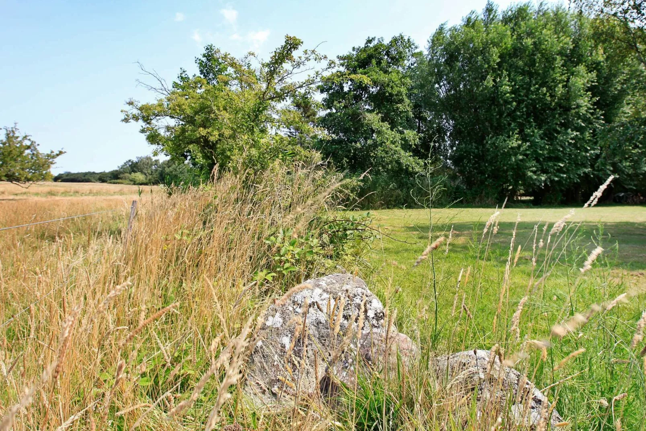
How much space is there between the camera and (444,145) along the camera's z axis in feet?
70.3

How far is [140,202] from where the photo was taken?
3.75 metres

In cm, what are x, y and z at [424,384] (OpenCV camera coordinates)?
(44, 73, 148)

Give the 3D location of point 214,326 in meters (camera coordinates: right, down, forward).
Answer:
(-0.74, 0.76, 2.35)

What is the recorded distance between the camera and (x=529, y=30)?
18.9 metres

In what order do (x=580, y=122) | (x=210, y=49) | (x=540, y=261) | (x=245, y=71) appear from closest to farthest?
(x=540, y=261) < (x=245, y=71) < (x=210, y=49) < (x=580, y=122)

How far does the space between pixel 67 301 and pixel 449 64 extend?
73.4ft

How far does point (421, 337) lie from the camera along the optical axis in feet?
7.15

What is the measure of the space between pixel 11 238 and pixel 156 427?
444 centimetres

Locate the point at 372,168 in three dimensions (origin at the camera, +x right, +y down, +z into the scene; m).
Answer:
(2.63, -2.46, 18.27)

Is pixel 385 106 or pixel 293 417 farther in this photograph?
pixel 385 106

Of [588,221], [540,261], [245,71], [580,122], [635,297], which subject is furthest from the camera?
[580,122]

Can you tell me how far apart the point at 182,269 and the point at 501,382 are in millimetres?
2485

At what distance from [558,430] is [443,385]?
1.36ft

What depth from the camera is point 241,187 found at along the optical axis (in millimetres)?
4441

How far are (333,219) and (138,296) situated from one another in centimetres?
227

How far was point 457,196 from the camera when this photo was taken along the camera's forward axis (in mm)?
19547

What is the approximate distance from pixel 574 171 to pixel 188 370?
2298cm

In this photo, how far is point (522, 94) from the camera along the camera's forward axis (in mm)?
18688

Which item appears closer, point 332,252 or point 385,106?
point 332,252

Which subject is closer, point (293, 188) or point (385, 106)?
point (293, 188)

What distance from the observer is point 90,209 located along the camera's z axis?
33.2ft

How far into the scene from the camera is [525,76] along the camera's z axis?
18859 millimetres
